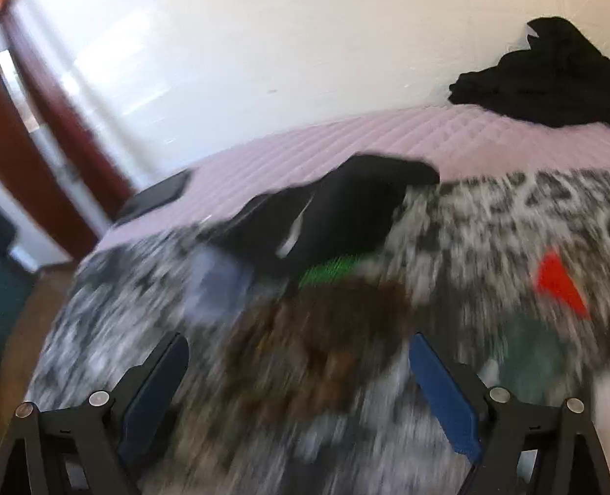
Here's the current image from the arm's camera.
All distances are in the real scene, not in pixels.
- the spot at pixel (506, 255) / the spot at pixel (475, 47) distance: 36.9 cm
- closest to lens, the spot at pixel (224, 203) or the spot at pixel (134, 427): the spot at pixel (134, 427)
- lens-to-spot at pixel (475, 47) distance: 33.6 cm
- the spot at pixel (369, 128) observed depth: 36.8 cm
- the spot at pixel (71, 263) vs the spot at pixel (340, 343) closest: the spot at pixel (340, 343)
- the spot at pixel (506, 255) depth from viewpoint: 19.0 cm
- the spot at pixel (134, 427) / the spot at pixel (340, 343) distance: 15.5 cm
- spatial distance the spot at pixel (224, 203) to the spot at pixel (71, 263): 157.7 cm
